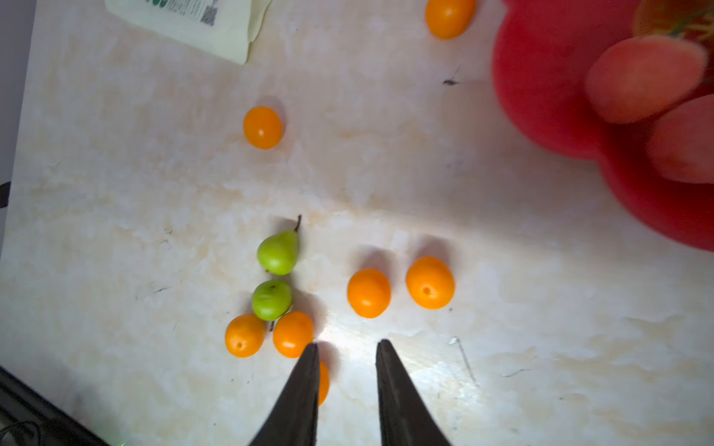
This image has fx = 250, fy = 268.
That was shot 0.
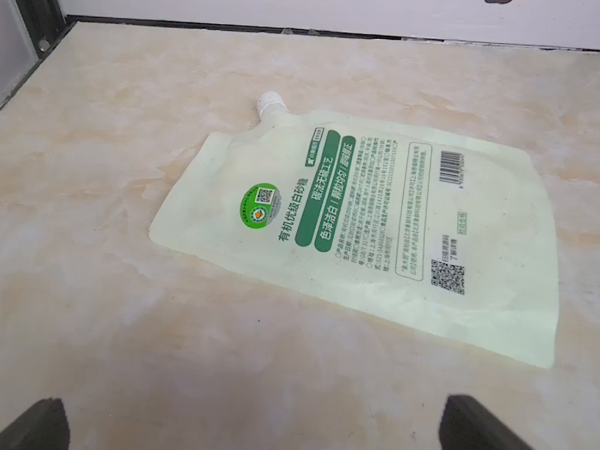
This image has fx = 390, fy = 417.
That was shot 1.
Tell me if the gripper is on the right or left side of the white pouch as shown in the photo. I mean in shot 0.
right

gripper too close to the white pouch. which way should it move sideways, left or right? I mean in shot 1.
left

